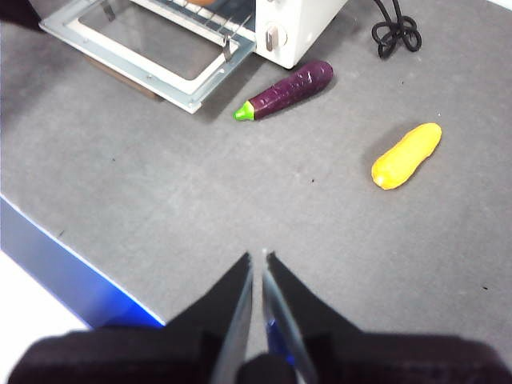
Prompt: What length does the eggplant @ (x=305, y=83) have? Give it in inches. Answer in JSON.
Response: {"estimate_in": 6.0}

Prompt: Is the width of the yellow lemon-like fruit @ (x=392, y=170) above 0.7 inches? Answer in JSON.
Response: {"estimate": true}

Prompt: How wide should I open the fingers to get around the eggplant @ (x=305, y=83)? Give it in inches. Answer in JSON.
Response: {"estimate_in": 1.5}

